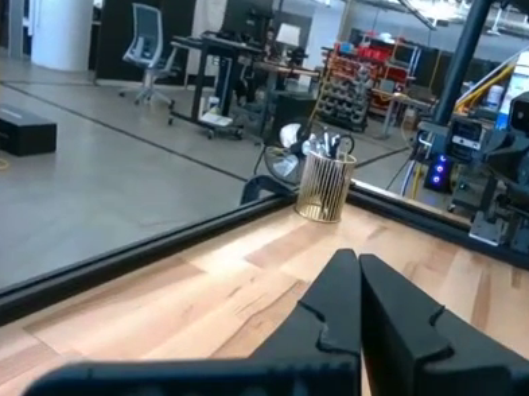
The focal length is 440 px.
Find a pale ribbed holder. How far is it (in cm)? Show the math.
Location: (326, 177)
Endpoints: (302, 180), (348, 192)
Size in pixels = sqrt((348 - 302)^2 + (192 - 180)^2) = 48 px
Real size ≈ 6.5 cm
Depth = focal length * real size / size in pixels = 440 * 6.5 / 48 = 59.6 cm
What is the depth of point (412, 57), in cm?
392.5
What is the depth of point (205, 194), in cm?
254.9
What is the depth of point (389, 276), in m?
0.090
